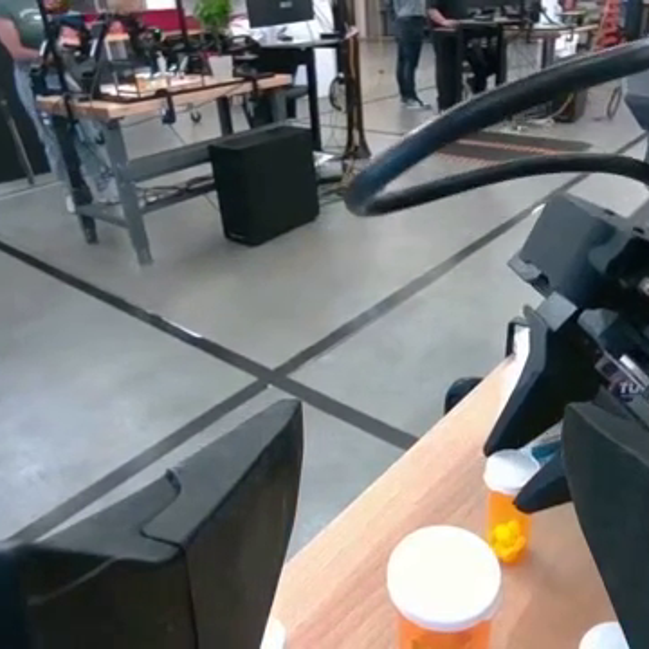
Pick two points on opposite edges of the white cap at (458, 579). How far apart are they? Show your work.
Real size: about 4.4 cm
Endpoints: (388, 579), (500, 579)
Size in pixels = 500 - 388 = 112 px
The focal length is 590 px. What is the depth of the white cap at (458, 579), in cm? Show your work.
Depth = focal length * real size / size in pixels = 590 * 4.4 / 112 = 23.2 cm
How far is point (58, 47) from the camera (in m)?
3.15
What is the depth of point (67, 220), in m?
3.92
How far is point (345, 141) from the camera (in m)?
4.72
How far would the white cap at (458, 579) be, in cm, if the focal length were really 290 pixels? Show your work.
Depth = focal length * real size / size in pixels = 290 * 4.4 / 112 = 11.4 cm
